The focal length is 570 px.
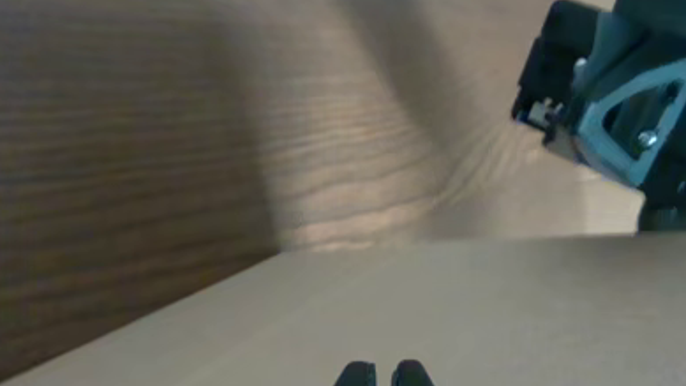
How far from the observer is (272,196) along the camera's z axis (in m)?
0.36

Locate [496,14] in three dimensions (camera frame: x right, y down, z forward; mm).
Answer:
(193, -223, 705)

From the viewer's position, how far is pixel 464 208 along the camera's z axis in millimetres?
586

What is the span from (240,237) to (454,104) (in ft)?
1.08

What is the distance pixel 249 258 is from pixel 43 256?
0.12 m

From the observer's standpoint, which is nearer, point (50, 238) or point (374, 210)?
point (50, 238)

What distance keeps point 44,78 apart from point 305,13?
0.635 feet

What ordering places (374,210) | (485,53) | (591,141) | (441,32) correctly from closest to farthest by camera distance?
(591,141)
(374,210)
(441,32)
(485,53)

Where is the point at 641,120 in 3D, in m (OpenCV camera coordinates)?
(0.121, -0.029, 0.225)

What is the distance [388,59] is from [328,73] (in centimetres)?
9.1

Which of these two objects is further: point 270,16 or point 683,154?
point 270,16

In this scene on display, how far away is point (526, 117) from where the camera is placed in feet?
0.92

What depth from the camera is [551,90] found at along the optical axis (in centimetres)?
26.6

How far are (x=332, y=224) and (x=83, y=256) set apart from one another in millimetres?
180

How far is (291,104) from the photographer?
37.6 cm

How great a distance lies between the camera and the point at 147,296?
0.918 feet

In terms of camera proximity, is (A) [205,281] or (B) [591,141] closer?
(B) [591,141]

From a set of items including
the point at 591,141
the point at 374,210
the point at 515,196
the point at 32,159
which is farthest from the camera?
the point at 515,196

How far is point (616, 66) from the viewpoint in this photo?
0.670 feet

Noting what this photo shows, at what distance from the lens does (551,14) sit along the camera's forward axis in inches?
10.07

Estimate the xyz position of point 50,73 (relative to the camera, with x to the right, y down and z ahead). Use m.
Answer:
(-0.124, -0.051, 0.251)

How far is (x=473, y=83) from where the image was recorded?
0.63 metres

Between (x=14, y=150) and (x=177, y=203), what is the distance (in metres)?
0.08
